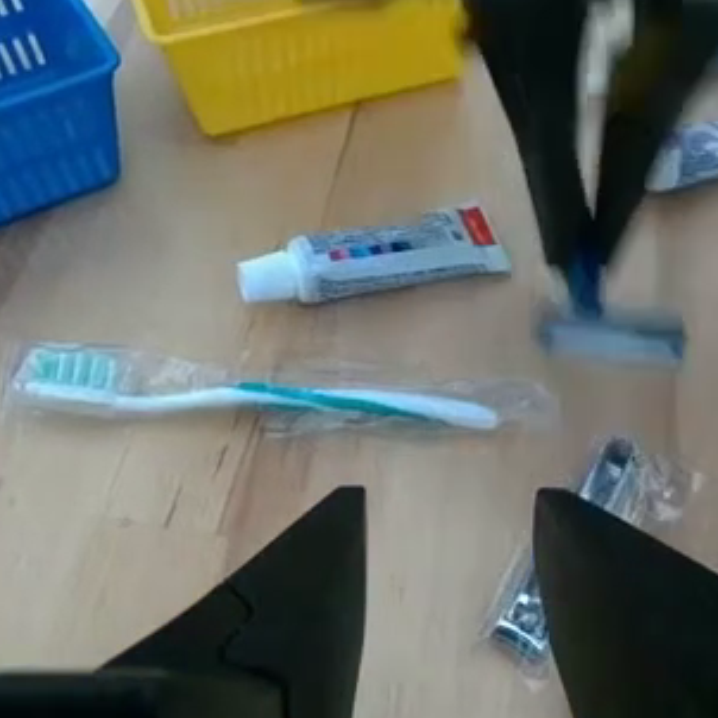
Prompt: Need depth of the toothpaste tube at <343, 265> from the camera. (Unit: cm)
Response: Its depth is about 27.5 centimetres.

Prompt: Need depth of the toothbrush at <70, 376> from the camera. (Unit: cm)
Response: Its depth is about 25.6 centimetres.

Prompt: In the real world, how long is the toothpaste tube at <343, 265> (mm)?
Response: It's about 101 millimetres long.

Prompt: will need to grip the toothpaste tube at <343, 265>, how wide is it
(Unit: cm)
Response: About 2.4 centimetres, judging by the image.

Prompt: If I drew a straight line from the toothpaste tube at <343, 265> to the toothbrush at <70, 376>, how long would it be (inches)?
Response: roughly 4.0 inches

